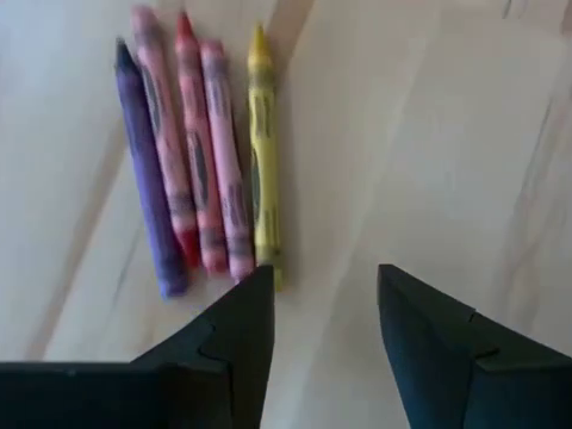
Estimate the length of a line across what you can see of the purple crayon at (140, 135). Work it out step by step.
Physical size ~ 9.1 cm
Endpoints: (119, 39), (176, 294)
Apparent size = sqrt((176 - 119)**2 + (294 - 39)**2) = 261 px
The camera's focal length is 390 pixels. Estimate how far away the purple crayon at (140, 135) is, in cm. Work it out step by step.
Distance = focal length * physical size / apparent size = 390 * 9.1 / 261 = 13.6 cm
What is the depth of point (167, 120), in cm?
13.1
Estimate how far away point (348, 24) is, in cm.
13.4
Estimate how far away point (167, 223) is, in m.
0.127
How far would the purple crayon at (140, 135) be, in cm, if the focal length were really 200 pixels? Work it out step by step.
Distance = focal length * physical size / apparent size = 200 * 9.1 / 261 = 7.0 cm
